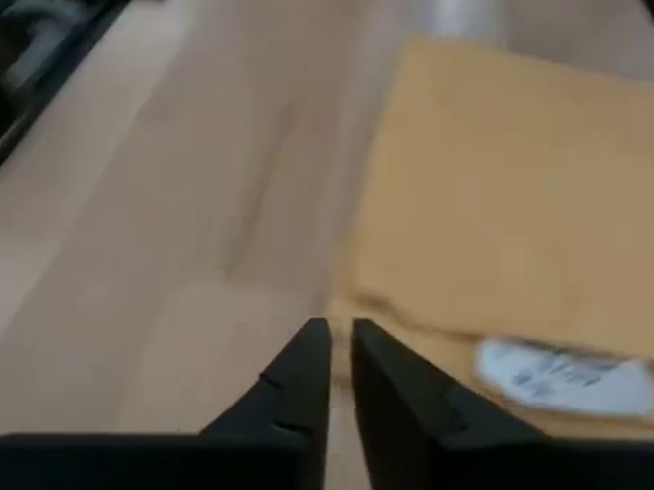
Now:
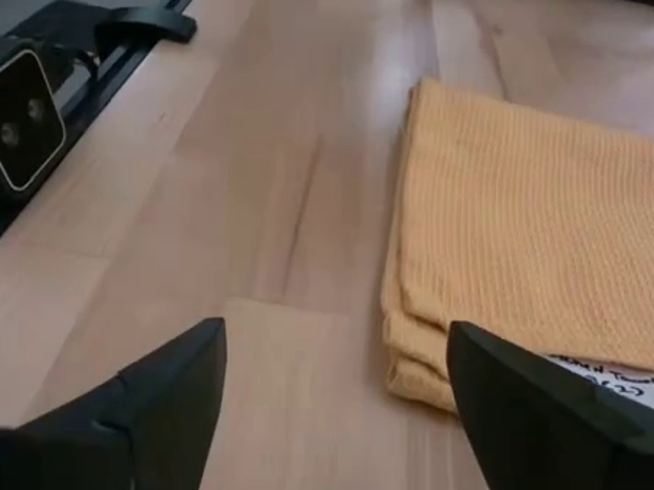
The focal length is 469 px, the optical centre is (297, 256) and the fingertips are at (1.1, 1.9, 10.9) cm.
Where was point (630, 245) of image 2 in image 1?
[625, 213]
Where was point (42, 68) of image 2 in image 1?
out of view
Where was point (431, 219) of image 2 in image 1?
[399, 189]
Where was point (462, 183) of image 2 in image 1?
[439, 146]
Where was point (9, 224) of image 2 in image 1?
out of view
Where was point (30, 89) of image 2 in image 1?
out of view
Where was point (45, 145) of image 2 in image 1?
[0, 119]
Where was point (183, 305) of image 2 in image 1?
[128, 285]
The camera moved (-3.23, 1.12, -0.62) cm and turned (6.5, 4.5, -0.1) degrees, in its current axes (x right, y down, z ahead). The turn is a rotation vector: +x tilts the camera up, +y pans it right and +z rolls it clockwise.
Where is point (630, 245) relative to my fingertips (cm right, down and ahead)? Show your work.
In image 1: (625, 213)
Lens distortion: small
Without the rotation = (625, 213) rotated by (-6.5, -4.5, 0.1) degrees = (572, 268)
Parallax in x = 572 - 630 = -58 px
Pixels from centre = 572 - 297 = 275 px
Depth = (focal length * move right - pixels from centre * move ahead) / parallax = (469 * (-3.23) - 275 * (-0.62)) / (-58) = (-1514.87 - (-170.5)) / (-58) = -1344.37 / (-58) = 23.2 cm
Right of the camera ≈ 16.7 cm
Down from the camera ≈ -0.6 cm
From the fingertips = (right, down, depth) - fingertips = (16.7, -0.6, 23.2) - (1.1, 1.9, 10.9) = (15.6, -2.5, 12.3) cm
Between the fingers? no
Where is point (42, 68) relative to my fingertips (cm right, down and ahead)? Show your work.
In image 1: out of view, so can't triangulate
Estimated depth ≈ 18.4 cm
Right of the camera ≈ -10.1 cm
Down from the camera ≈ -7.5 cm
From the fingertips = (right, down, depth) - fingertips = (-10.1, -7.5, 18.4) - (1.1, 1.9, 10.9) = (-11.2, -9.4, 7.5) cm
Between the fingers? no
